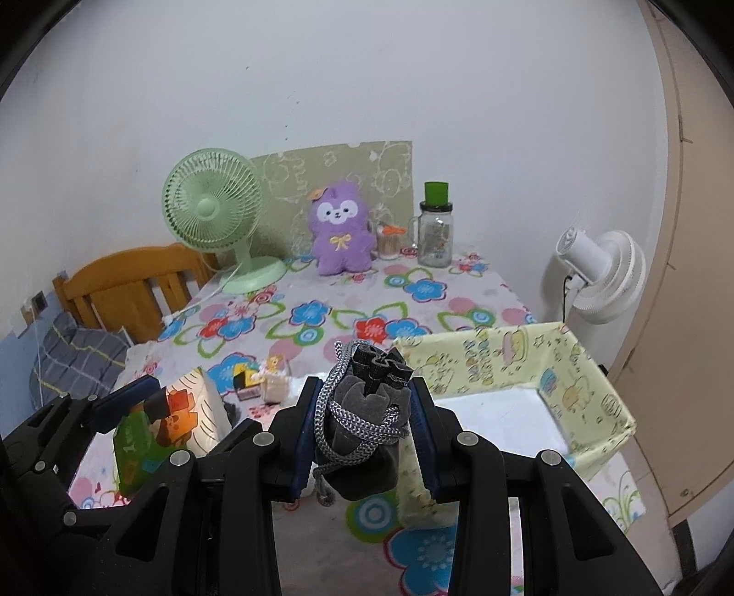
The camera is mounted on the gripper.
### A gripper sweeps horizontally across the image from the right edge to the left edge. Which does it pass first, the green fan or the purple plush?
the purple plush

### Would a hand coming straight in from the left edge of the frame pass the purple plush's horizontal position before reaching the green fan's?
no

